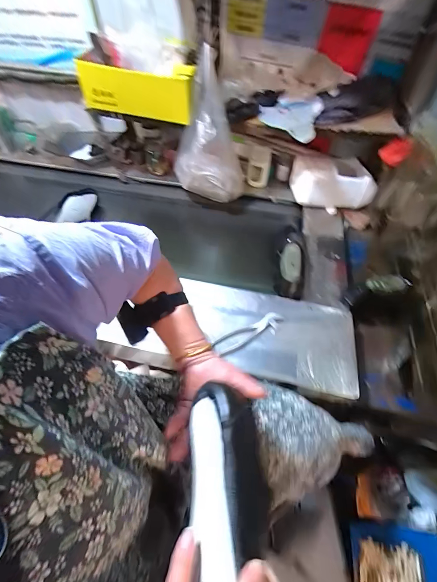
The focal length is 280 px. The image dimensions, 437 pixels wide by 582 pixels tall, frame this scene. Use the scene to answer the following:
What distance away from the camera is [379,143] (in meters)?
0.983

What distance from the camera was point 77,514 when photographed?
211 mm

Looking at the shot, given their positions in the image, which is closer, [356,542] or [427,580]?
[427,580]

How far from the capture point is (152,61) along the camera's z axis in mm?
888

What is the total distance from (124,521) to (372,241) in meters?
1.103

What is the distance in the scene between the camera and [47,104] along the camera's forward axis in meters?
1.198

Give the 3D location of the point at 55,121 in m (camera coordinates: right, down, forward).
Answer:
(-0.712, -0.740, 1.243)

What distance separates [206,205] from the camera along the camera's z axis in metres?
1.089

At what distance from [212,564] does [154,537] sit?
0.524 feet

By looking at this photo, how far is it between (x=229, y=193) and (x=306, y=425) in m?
0.761

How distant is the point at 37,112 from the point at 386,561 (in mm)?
1947

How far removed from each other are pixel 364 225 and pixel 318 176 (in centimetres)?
26.9

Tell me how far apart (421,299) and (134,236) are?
71.7 centimetres

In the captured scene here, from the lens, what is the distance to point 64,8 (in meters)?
0.888

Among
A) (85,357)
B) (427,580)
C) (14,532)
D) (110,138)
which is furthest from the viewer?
(110,138)

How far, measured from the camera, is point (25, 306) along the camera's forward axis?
19.9 cm

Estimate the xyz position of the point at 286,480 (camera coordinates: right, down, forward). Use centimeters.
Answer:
(11.8, 32.9, 49.3)

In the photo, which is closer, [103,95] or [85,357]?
[85,357]

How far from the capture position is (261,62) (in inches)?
36.76

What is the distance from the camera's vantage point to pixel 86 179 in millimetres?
1159

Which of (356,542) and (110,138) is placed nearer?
(356,542)

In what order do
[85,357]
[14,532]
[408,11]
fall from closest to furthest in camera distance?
[14,532] < [85,357] < [408,11]

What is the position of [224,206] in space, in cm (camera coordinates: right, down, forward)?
(2.2, -31.7, 106.2)
